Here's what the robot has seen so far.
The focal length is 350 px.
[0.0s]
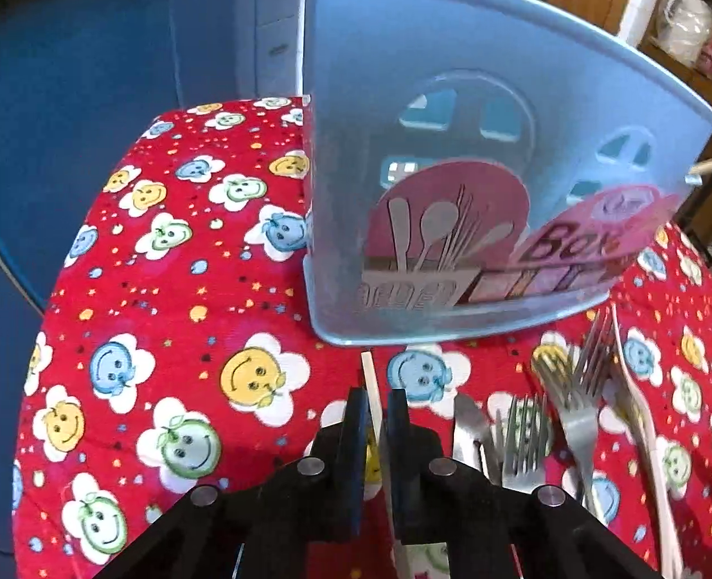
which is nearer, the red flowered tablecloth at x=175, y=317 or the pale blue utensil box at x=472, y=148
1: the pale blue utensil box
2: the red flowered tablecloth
1
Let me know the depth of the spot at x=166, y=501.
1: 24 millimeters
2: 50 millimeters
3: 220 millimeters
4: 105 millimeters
4
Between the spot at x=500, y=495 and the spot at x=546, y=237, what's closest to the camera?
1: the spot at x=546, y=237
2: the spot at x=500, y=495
2
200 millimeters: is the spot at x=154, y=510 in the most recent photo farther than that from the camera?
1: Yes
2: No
2
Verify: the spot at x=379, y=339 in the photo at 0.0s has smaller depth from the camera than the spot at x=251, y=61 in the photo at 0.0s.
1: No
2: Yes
2
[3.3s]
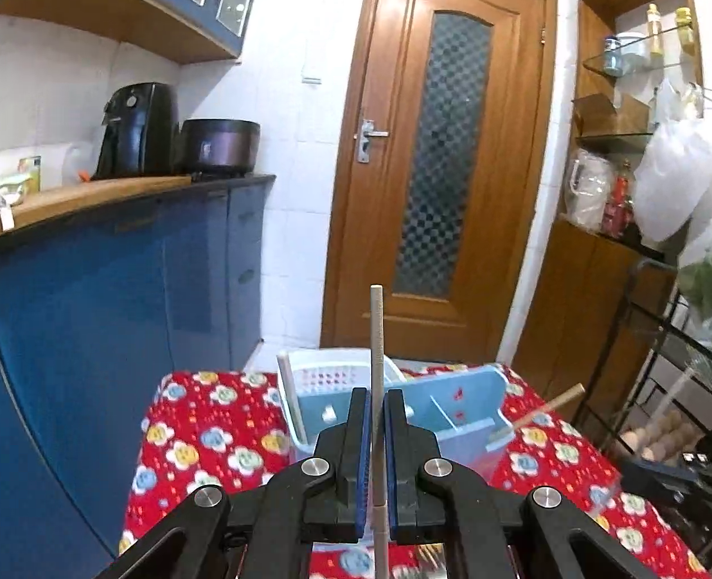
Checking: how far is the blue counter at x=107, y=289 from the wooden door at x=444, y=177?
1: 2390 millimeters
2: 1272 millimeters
2
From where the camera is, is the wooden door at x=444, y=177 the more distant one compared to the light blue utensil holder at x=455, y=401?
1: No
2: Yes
2
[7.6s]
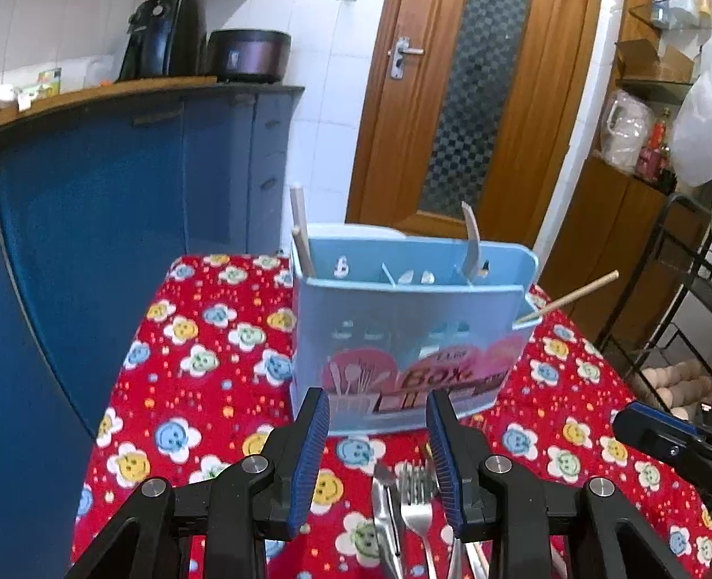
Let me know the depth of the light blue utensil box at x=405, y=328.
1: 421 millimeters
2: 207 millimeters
2
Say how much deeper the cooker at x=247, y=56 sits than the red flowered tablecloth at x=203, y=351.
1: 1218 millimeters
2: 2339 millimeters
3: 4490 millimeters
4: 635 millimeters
4
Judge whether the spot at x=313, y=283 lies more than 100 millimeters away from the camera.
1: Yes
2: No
1
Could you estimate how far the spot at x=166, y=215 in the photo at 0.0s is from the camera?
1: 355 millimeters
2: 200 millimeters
2
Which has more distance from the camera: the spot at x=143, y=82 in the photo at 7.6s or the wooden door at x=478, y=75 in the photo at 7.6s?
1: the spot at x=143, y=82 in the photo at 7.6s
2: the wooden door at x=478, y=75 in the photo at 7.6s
2
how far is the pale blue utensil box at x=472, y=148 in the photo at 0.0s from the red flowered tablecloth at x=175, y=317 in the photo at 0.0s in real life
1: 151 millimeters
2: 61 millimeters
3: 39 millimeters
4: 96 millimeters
1
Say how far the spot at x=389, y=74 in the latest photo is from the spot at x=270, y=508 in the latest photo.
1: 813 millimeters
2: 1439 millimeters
2
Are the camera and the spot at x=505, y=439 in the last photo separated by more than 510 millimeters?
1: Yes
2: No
2
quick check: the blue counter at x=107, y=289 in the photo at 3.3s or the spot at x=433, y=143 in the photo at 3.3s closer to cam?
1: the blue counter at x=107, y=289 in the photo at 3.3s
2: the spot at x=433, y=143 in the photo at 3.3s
1
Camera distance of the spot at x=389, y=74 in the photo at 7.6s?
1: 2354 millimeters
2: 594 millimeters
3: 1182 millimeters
3
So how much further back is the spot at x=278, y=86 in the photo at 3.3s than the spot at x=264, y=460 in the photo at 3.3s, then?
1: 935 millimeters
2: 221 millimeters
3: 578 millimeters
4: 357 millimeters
1
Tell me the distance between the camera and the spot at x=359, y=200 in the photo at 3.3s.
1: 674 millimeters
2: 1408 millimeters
2
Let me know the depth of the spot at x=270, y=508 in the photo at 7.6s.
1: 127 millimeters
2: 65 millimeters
2
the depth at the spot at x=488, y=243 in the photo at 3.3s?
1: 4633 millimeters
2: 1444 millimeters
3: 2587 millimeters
2
